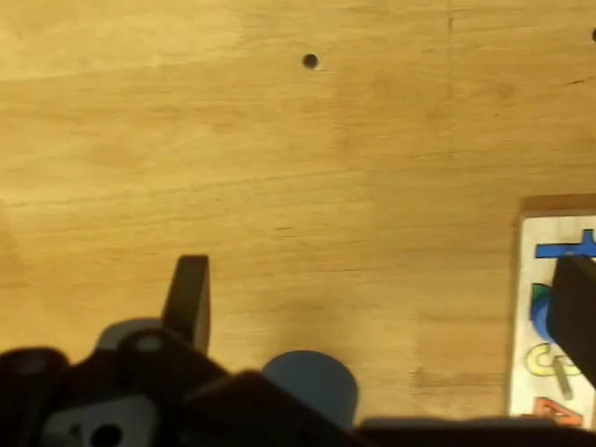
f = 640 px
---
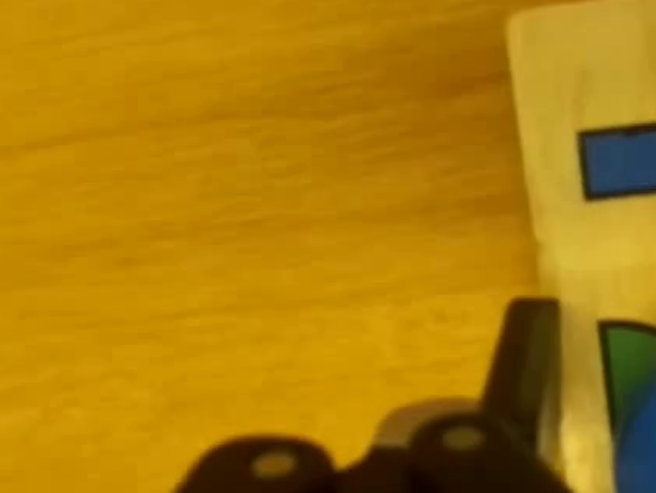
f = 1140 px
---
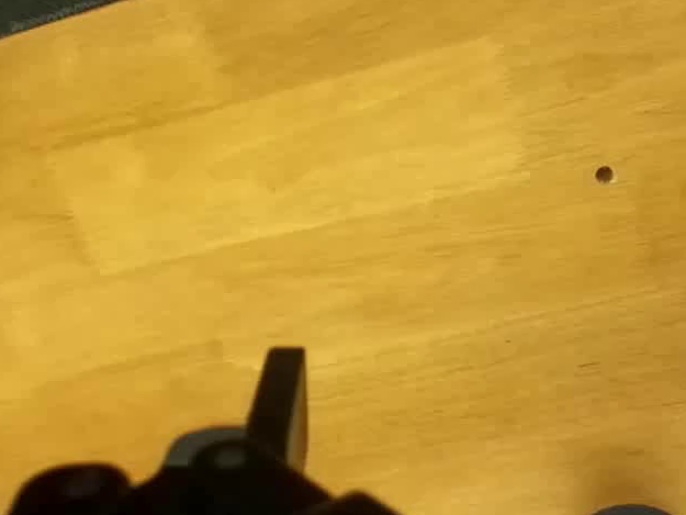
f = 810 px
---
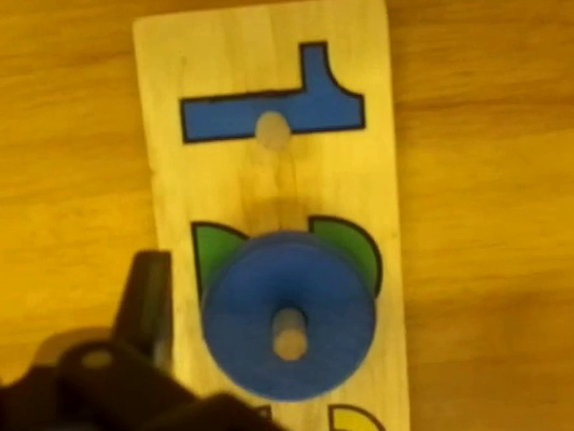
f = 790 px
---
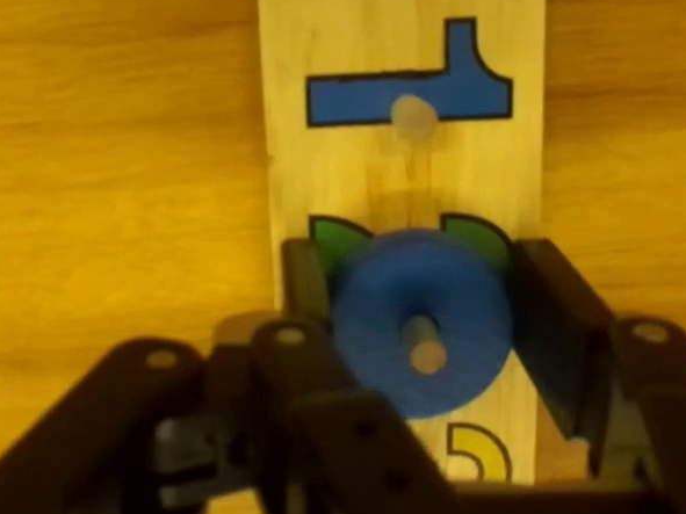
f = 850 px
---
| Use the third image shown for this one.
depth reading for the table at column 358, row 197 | 459 millimetres |
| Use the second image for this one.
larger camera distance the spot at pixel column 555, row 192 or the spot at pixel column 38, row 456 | the spot at pixel column 38, row 456 |
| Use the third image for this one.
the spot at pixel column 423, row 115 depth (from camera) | 436 millimetres |
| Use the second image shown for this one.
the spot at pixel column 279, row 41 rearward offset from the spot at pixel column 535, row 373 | 42 millimetres |
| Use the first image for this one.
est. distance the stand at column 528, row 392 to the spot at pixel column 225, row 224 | 243 millimetres |
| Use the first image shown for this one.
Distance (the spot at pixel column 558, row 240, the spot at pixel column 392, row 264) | 105 millimetres |
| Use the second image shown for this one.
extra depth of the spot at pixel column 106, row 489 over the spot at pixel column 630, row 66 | 53 millimetres |
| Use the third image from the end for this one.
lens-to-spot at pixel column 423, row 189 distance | 450 millimetres |
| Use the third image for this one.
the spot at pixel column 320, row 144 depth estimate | 453 millimetres |
